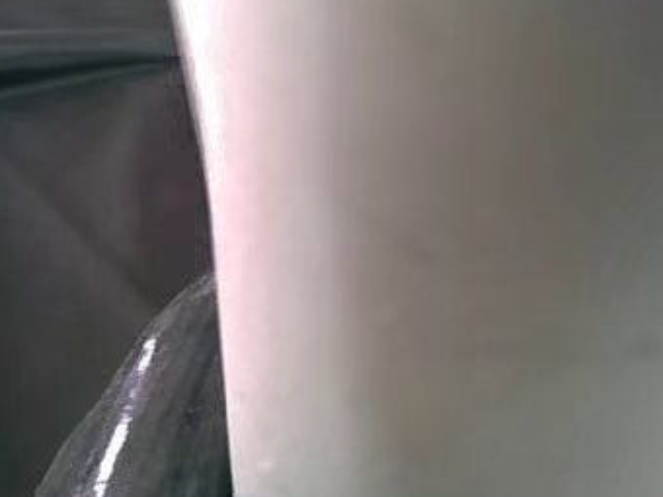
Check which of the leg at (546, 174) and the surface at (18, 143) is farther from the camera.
surface at (18, 143)
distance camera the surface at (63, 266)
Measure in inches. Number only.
8
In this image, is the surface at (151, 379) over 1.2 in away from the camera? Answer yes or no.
Yes.
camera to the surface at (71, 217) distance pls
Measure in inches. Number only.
8
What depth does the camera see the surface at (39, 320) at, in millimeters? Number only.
179
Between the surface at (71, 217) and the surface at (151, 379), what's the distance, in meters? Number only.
0.15
